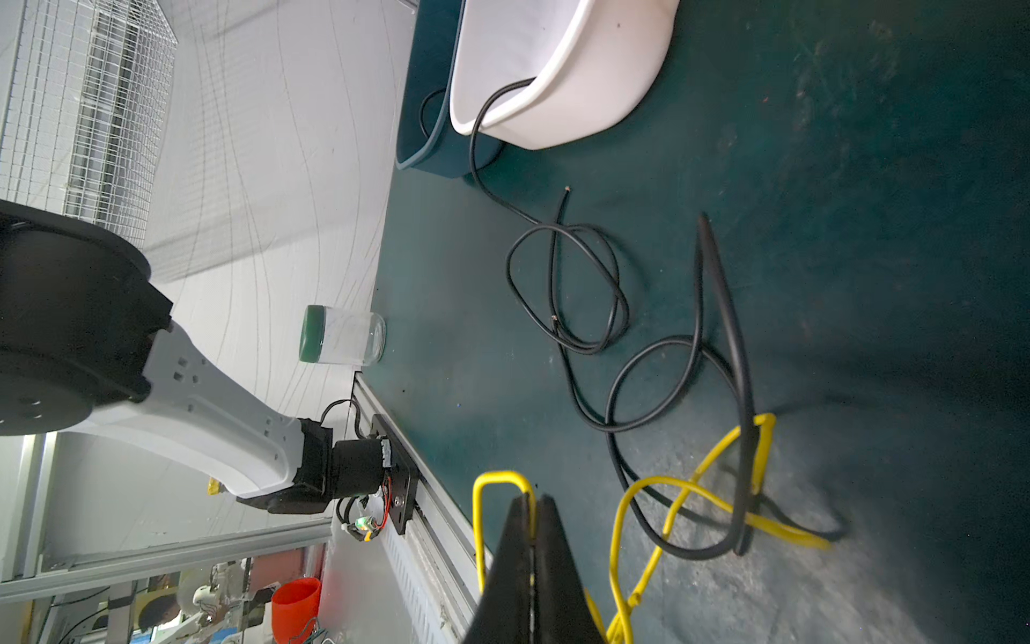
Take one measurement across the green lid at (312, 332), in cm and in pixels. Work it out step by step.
Real size ≈ 8.0 cm
Edges: (308, 362), (316, 305)
Size in pixels = √((316 − 308)² + (362 − 305)²) = 58 px
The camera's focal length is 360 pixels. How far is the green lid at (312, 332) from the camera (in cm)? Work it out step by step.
Depth = focal length × real size / size in pixels = 360 × 8.0 / 58 = 49.7 cm
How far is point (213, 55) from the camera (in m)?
0.586
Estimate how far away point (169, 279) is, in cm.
57.7
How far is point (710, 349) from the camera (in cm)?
15.3
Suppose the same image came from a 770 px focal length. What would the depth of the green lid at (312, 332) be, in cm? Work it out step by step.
Depth = focal length × real size / size in pixels = 770 × 8.0 / 58 = 106.2 cm
